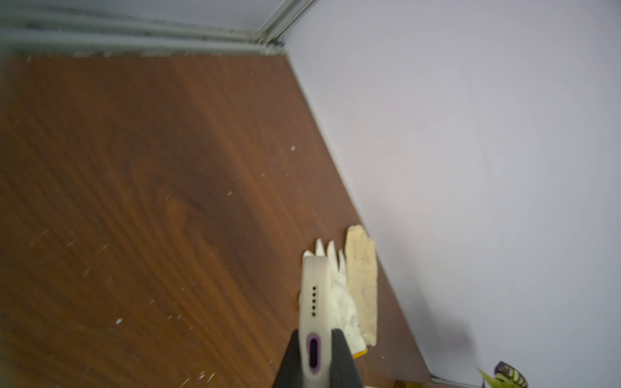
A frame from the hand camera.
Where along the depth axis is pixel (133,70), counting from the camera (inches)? Approx. 9.0 inches
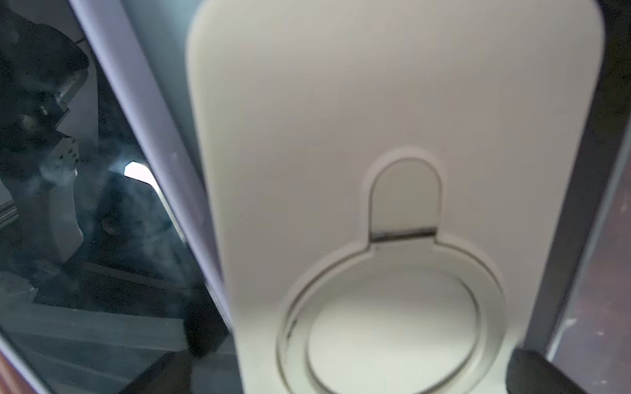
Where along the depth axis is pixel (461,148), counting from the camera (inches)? Approx. 2.9 inches
